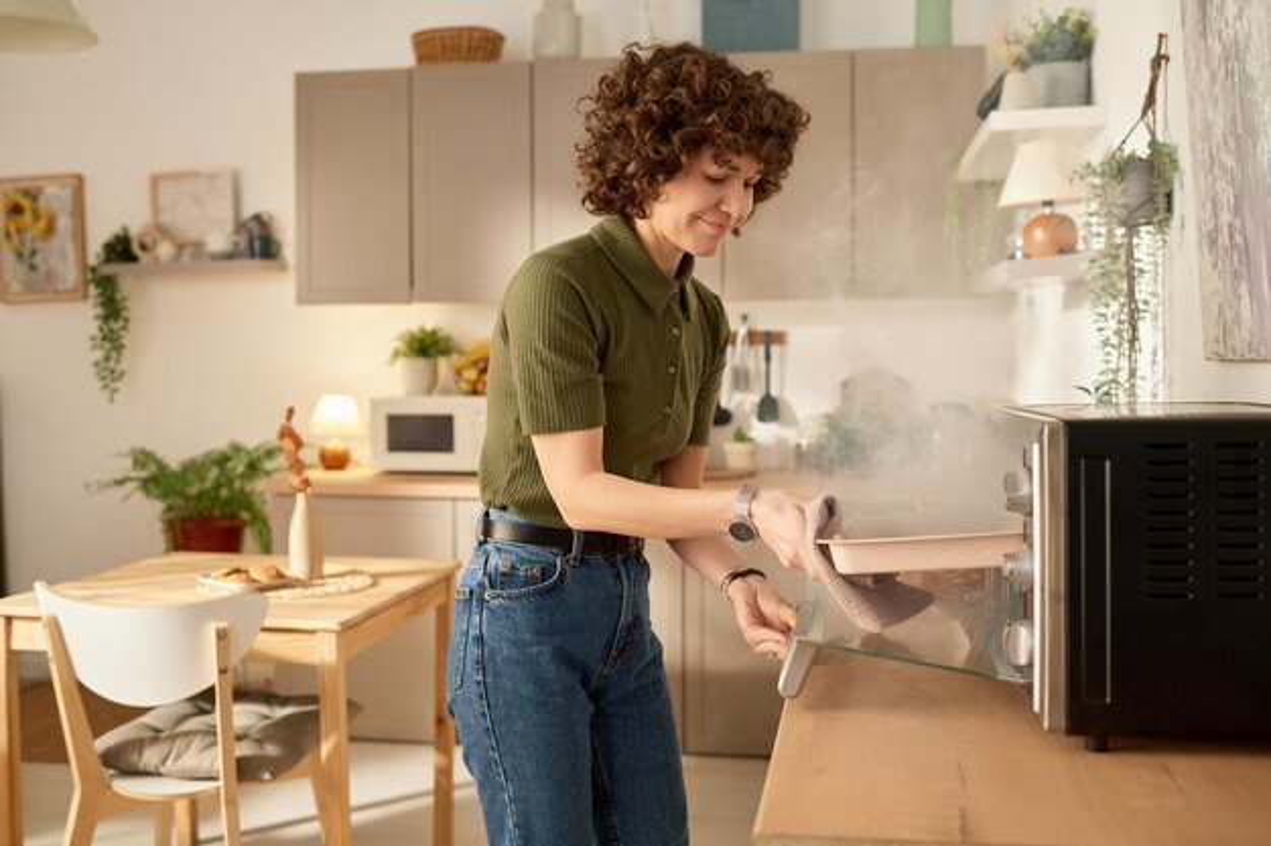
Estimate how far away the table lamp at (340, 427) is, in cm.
463.3
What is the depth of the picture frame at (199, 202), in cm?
486.3
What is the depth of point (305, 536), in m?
2.98
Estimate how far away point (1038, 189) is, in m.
2.93
